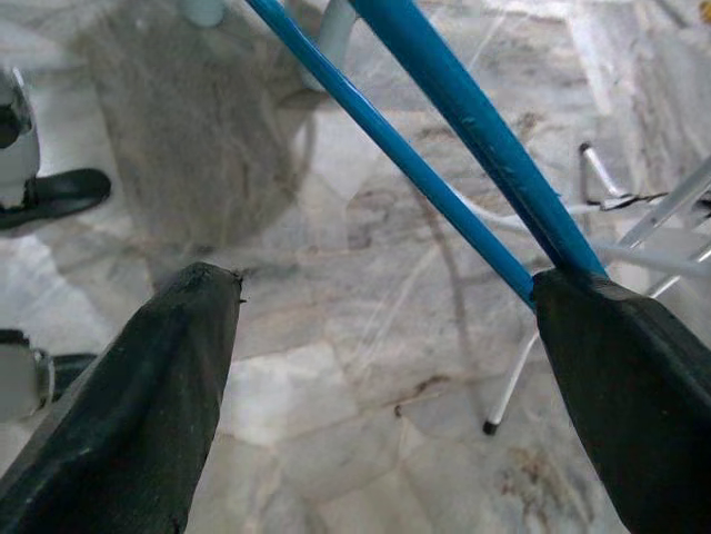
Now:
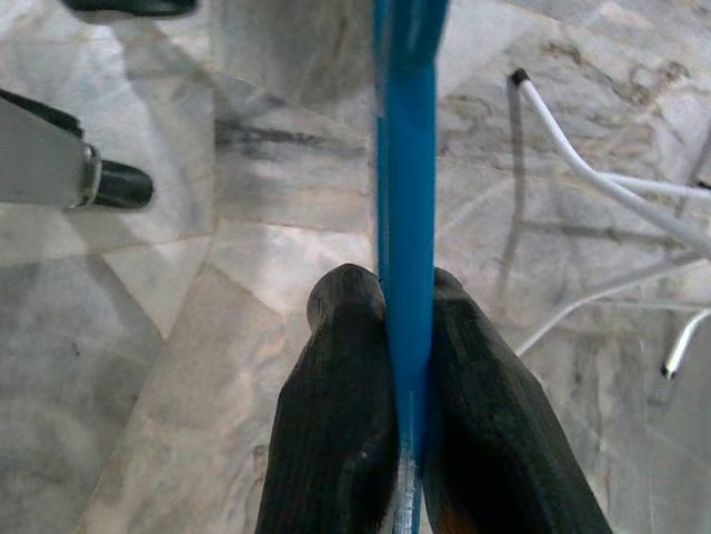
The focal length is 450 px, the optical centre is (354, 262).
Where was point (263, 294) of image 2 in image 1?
[245, 432]
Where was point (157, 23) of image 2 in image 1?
[78, 218]
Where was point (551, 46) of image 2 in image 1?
[425, 131]
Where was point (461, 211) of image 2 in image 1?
[403, 289]
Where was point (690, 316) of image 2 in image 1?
hidden
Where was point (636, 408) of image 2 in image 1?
hidden
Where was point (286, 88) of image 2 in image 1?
[211, 235]
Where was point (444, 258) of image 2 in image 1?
[404, 336]
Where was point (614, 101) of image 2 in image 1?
hidden
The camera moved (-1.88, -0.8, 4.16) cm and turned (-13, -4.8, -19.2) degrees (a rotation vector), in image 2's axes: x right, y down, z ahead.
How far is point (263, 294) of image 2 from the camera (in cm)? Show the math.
Same point in image 1: (245, 432)
Lens distortion: small
With the camera's turn undone = (245, 432) rotated by (13, 4.8, 19.2) degrees = (258, 287)
Parallax in y = 287 - 294 = -7 px, too small to triangulate
Depth by eye ~ 79.3 cm
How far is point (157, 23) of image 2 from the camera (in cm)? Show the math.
Same point in image 1: (78, 218)
Lens distortion: small
With the camera's turn undone = (78, 218) rotated by (13, 4.8, 19.2) degrees = (157, 30)
Parallax in y = 30 - 23 = 7 px, too small to triangulate
Depth by eye ~ 69.7 cm
